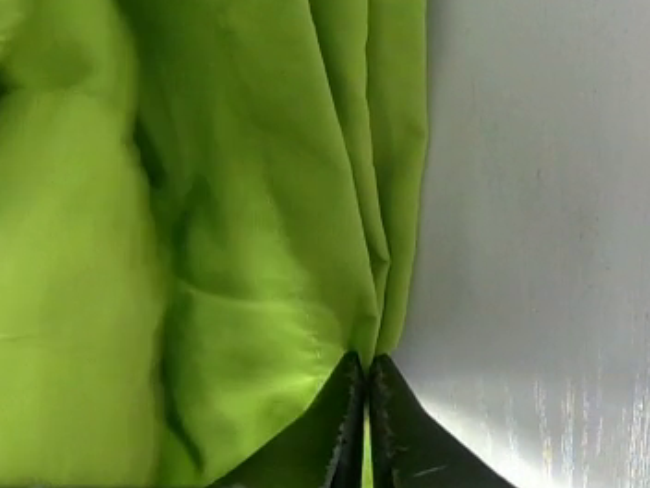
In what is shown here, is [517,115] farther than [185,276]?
No

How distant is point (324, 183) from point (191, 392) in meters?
0.068

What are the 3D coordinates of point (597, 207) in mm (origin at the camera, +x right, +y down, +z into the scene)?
(43, -6, 113)

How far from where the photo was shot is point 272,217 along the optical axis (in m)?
0.147

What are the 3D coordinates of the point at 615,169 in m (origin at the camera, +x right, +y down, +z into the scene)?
(0.044, -0.011, 0.108)

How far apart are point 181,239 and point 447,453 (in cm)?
8.8

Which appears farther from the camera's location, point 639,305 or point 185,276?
point 185,276

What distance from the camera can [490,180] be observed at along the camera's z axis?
12.4cm

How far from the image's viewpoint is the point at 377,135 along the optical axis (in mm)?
137

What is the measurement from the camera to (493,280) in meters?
0.133

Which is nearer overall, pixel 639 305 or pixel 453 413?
pixel 639 305

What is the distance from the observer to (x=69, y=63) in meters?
0.143

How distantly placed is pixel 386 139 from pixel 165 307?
0.216ft

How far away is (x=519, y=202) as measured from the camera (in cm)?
12.2

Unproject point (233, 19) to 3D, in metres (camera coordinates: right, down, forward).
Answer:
(-0.016, -0.040, 0.134)

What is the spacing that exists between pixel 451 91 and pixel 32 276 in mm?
90

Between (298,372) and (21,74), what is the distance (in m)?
0.080

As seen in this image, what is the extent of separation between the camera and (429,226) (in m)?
0.138

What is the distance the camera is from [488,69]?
0.115 metres

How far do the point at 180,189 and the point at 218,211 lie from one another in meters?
0.010

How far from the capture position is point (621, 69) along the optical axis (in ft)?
0.333
